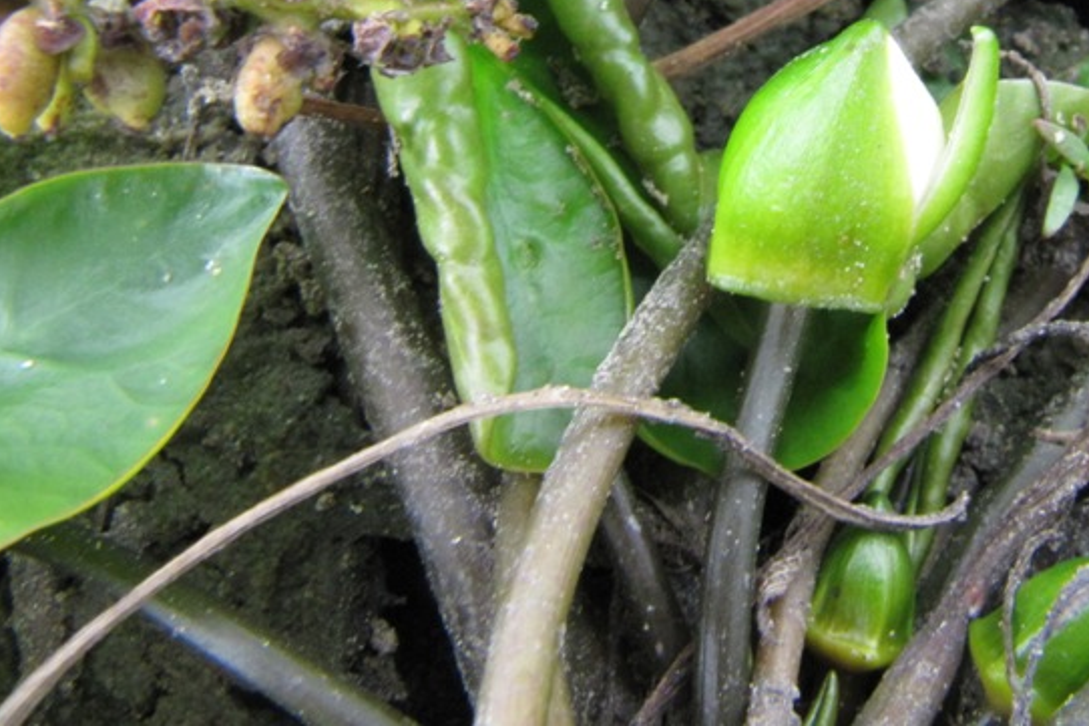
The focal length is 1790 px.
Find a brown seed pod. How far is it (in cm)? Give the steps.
Pixel: (268, 87)
Edges: (262, 135), (276, 35)
Apparent span = √((276 - 262)² + (135 - 35)²) = 101 px
Actual span ≈ 1.1 cm
Depth = focal length · actual span / apparent span = 1790 · 1.1 / 101 = 19.5 cm
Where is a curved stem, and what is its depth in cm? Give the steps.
Pixel: (394, 373)
Edges: (306, 119), (479, 678)
Apparent span = √((479 - 306)² + (678 - 119)²) = 585 px
Actual span ≈ 7.1 cm
Depth = focal length · actual span / apparent span = 1790 · 7.1 / 585 = 21.7 cm
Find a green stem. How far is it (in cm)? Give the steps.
Pixel: (945, 344)
Edges: (870, 493), (1015, 198)
Apparent span = √((1015 - 870)² + (493 - 198)²) = 329 px
Actual span ≈ 4.3 cm
Depth = focal length · actual span / apparent span = 1790 · 4.3 / 329 = 23.4 cm
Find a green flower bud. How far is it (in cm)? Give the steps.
Pixel: (842, 173)
Edges: (742, 292), (977, 31)
Apparent span = √((977 - 742)² + (292 - 31)²) = 351 px
Actual span ≈ 3.9 cm
Depth = focal length · actual span / apparent span = 1790 · 3.9 / 351 = 19.9 cm
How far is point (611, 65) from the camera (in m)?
0.219
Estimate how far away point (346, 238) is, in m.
0.219
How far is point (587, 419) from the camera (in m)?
0.199
